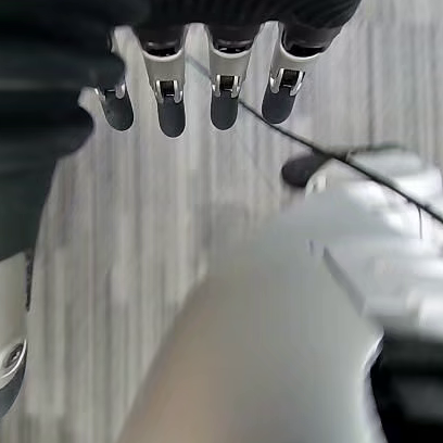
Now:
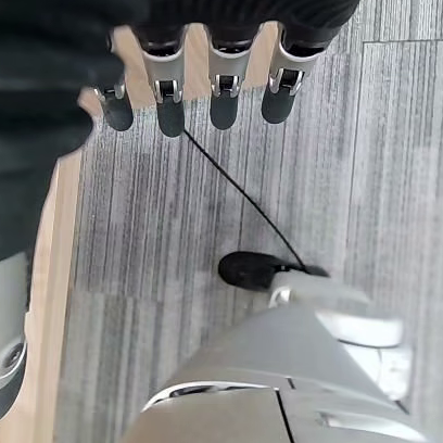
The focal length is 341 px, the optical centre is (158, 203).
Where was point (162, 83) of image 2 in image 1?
on the gripper
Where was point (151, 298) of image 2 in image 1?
hidden
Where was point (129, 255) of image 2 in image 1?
out of view
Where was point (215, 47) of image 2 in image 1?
on the gripper
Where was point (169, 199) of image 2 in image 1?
hidden
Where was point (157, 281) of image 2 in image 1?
hidden
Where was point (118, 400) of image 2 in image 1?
out of view
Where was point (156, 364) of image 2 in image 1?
hidden
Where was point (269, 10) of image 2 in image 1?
on the gripper
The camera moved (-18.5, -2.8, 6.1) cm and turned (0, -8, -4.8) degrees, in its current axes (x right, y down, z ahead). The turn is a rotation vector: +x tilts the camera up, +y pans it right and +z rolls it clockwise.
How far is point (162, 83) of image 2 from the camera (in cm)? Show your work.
Same point in image 1: it moves with the camera, so can't triangulate
Depth ≈ 14.5 cm
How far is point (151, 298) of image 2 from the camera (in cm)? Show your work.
Same point in image 1: hidden, so can't triangulate
Depth ≈ 65.0 cm
